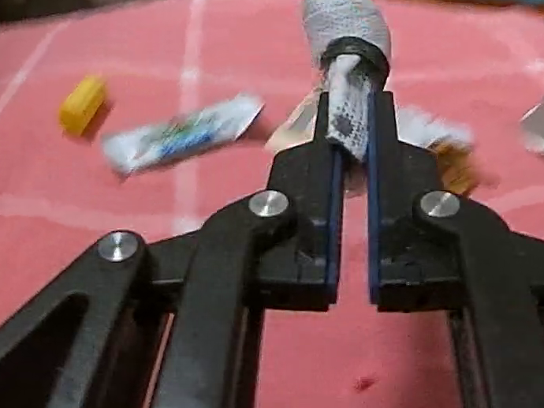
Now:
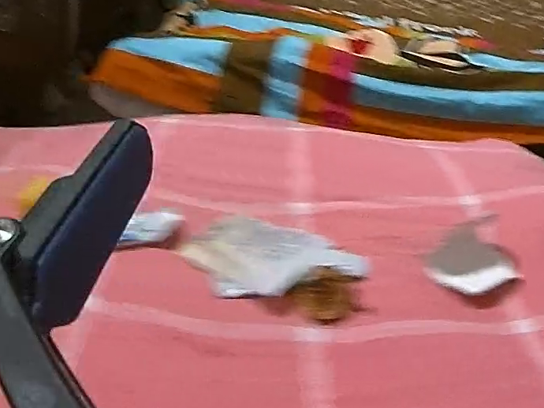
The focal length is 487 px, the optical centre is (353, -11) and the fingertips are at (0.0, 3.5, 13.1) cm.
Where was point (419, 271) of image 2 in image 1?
[517, 139]
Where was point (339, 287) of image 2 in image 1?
[459, 160]
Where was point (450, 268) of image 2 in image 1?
out of view
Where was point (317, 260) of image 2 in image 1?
[430, 133]
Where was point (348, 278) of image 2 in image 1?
[463, 150]
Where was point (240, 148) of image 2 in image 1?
[292, 22]
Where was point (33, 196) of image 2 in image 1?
[83, 106]
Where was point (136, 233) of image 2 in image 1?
[216, 130]
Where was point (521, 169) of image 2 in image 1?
out of view
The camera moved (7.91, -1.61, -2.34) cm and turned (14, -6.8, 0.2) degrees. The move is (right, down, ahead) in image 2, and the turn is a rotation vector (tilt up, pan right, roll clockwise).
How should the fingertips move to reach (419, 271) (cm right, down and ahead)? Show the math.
Same point in image 1: (517, 139)
Lens distortion: large, but it mostly cancels out here
With the camera's turn undone = (517, 139) rotated by (-14, 6.8, -0.2) degrees = (610, 295)
Disparity in x = 610 - 419 = 191 px
Pixels from centre = 610 - 353 = 257 px
Depth = (focal length * move right - pixels from centre * move ahead) / disparity = (487 * 7.91 - 257 * (-2.34)) / 191 = (3852.17 - (-601.38)) / 191 = 4453.55 / 191 = 23.3 cm
Right of the camera ~ 3.6 cm
Down from the camera ~ 15.5 cm
Offset = (right, down, depth) - fingertips = (3.6, 15.5, 23.3) - (0.0, 3.5, 13.1) = (3.6, 12.0, 10.2) cm
Would closing now pinch that exact spot? no
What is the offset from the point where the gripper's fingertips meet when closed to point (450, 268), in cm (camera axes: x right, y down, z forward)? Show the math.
Same point in image 1: out of view, so can't triangulate
Depth by eye ~ 22.7 cm
Right of the camera ~ 5.2 cm
Down from the camera ~ 15.0 cm
Offset = (right, down, depth) - fingertips = (5.2, 15.0, 22.7) - (0.0, 3.5, 13.1) = (5.2, 11.5, 9.6) cm
Would closing now pinch that exact spot? no
